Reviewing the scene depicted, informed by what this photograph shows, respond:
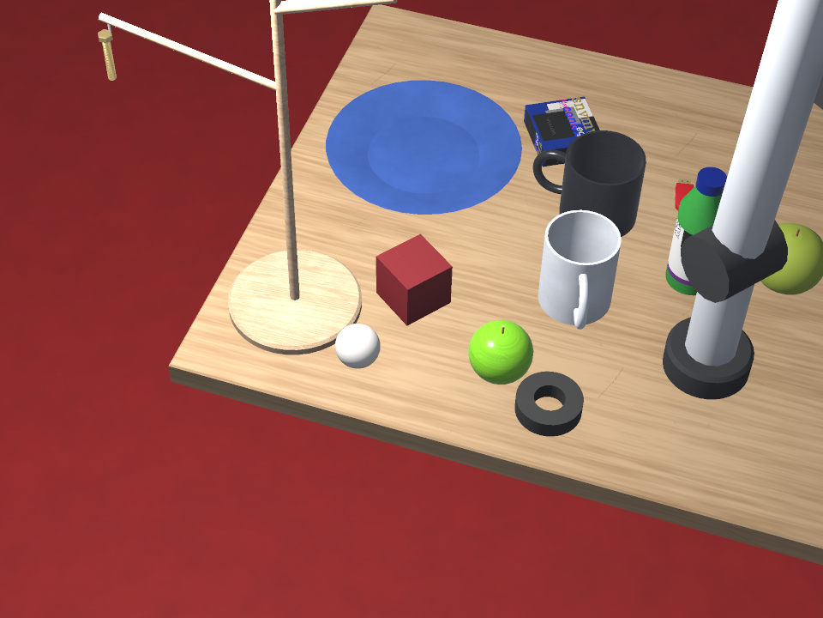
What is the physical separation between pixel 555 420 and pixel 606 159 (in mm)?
356

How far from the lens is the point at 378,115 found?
1.828 meters

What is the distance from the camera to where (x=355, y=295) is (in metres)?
1.633

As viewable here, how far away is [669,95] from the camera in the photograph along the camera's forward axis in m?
1.873

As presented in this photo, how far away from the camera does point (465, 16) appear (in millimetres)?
3172

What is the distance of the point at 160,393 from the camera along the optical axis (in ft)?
8.256

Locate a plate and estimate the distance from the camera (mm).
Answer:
[423, 147], 1801 mm

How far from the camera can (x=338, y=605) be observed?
89.08 inches

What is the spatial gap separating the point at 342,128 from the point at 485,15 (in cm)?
144.6

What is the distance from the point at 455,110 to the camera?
6.023 feet

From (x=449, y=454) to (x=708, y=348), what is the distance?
279mm

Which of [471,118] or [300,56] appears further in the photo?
[300,56]

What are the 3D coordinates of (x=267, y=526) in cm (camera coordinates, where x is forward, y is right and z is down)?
(235.1, -22.1, 33.3)

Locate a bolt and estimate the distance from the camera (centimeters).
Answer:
(105, 40), 141.1 centimeters

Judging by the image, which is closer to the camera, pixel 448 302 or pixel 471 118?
pixel 448 302

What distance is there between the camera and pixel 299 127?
115.87 inches

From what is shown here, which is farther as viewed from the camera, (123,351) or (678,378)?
(123,351)

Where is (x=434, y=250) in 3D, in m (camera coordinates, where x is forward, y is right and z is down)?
(1.619, 0.024, -0.062)

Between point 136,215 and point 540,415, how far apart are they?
143.2 cm
